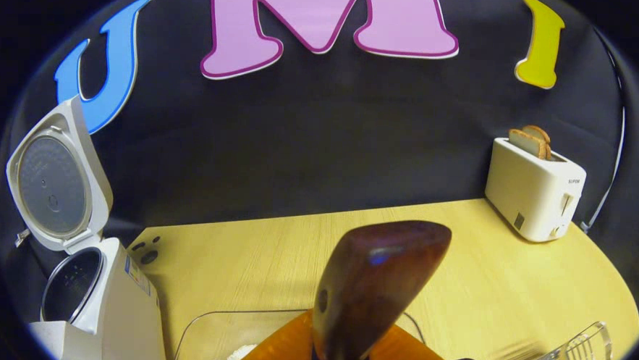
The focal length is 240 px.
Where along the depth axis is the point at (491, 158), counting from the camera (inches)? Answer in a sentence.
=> The z-distance from the camera to the point at (491, 158) is 16.4 in.
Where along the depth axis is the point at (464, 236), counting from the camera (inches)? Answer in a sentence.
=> The z-distance from the camera to the point at (464, 236) is 14.0 in.
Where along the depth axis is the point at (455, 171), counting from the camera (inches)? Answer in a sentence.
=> The z-distance from the camera to the point at (455, 171) is 16.8 in.
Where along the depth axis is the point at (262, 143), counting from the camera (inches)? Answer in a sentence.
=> The z-distance from the camera to the point at (262, 143) is 14.6 in.
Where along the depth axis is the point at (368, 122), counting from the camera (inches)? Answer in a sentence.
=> The z-distance from the camera to the point at (368, 122) is 14.1 in.
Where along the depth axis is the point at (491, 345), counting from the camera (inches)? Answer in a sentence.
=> The z-distance from the camera to the point at (491, 345) is 5.8 in.
